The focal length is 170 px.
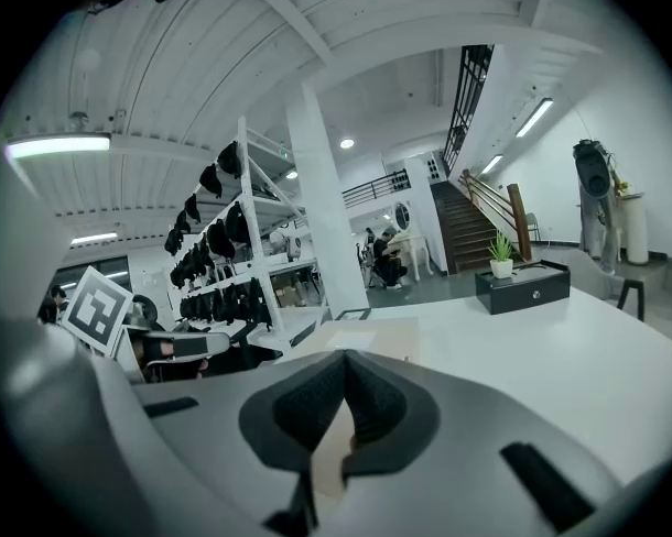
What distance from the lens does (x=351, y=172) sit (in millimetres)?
6325

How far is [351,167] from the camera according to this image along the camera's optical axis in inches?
247.09

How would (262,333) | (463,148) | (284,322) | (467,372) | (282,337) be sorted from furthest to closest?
(463,148) → (284,322) → (262,333) → (282,337) → (467,372)

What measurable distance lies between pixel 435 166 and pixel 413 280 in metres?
5.441

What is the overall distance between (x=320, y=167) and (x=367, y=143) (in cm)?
606.7

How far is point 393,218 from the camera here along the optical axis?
3.539m

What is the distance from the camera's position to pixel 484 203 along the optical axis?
3.104 m

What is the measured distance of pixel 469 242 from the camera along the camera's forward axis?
9.006 feet

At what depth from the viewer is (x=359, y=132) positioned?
191.60 inches

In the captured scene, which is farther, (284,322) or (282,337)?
(284,322)

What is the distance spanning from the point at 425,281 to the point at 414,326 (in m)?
2.755

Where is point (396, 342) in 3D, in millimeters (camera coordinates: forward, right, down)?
(259, 101, 127)

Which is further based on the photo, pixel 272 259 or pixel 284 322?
pixel 284 322

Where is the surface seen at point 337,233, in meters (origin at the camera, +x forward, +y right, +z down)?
(1.189, 0.011, -0.251)

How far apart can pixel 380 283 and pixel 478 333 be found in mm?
2916

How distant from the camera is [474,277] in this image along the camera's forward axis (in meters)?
2.046

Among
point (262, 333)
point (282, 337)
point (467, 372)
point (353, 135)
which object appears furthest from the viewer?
point (353, 135)

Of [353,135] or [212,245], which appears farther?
[353,135]

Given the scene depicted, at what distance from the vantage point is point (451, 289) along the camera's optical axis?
198.2 centimetres

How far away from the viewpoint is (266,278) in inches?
33.44

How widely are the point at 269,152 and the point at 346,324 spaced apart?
132.3cm

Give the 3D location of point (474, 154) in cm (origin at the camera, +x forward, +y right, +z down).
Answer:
(291.6, 343.9, -291.6)

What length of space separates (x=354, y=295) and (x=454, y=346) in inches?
37.82
